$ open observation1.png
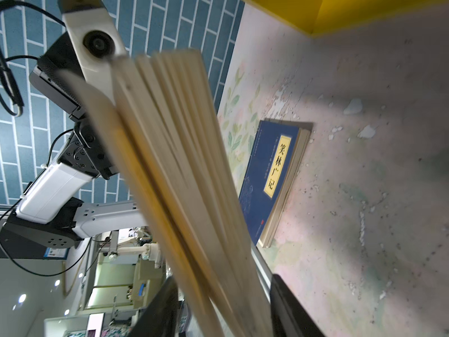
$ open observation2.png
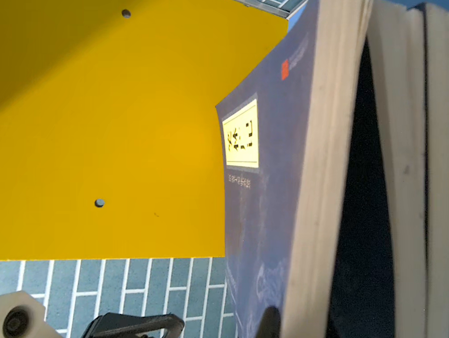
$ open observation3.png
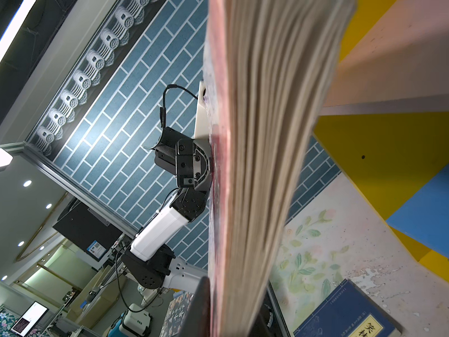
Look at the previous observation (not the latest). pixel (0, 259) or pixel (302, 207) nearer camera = Pixel (302, 207)
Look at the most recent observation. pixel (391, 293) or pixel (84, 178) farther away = Pixel (84, 178)
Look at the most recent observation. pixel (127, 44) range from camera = 62 centimetres
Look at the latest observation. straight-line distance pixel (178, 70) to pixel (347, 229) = 71 centimetres
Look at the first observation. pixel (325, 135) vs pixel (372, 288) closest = Pixel (372, 288)
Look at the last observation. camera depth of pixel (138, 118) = 67 centimetres
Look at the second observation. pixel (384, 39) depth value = 7 centimetres
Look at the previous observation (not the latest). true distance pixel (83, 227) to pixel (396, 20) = 23 centimetres
